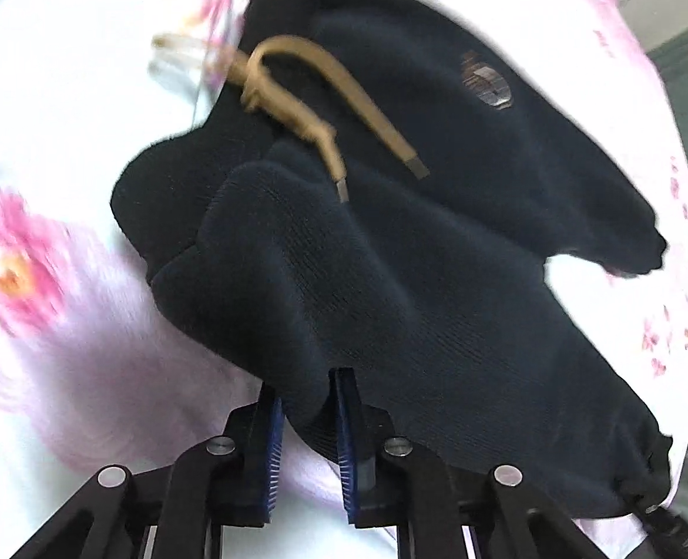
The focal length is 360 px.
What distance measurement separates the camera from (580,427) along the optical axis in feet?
0.726

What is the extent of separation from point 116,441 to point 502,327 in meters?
0.207

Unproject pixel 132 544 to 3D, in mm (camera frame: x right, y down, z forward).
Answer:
(-41, 54, 49)

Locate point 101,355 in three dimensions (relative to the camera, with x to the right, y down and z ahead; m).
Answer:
(-0.110, 0.035, 0.136)

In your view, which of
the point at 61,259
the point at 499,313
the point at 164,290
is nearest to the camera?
the point at 164,290

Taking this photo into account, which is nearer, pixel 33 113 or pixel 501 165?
pixel 33 113

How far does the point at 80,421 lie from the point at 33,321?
53 millimetres

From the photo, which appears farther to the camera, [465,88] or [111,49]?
[465,88]

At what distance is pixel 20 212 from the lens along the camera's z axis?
0.404ft

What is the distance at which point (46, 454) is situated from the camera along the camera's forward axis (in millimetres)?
106

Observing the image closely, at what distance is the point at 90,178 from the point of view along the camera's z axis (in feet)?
0.458

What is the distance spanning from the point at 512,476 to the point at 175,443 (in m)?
0.139

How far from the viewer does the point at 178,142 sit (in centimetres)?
14.8

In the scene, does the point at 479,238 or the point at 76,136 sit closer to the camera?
the point at 76,136

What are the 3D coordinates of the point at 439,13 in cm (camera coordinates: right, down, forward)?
(7.6, -19.4, 20.6)

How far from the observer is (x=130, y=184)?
5.41 inches

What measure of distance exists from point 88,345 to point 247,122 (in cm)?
13.0

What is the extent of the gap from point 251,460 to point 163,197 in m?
0.115

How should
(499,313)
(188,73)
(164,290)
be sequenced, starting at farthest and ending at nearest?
(499,313)
(188,73)
(164,290)

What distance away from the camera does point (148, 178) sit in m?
0.139

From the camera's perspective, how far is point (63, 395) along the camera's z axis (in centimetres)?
12.0

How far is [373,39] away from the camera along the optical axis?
0.582ft

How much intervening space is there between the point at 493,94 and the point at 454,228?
0.117 metres
